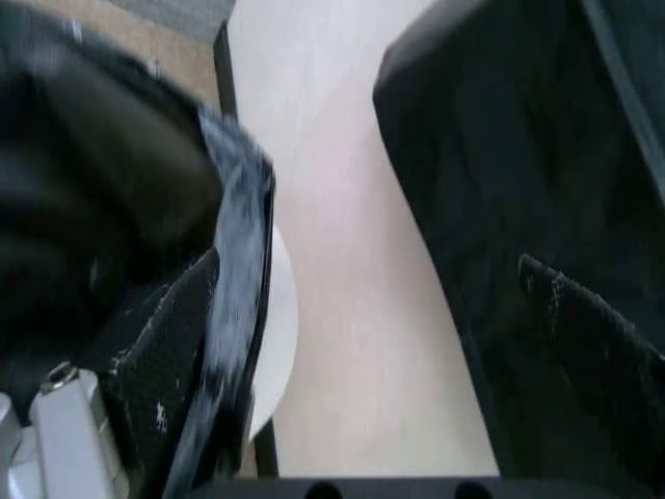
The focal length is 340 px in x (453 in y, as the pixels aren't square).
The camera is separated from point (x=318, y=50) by 45 cm.
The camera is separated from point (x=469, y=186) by 21 cm.
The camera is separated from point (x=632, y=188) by 16 cm.
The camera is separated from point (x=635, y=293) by 16 cm.
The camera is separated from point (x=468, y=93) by 20 cm.
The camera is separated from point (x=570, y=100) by 17 cm.
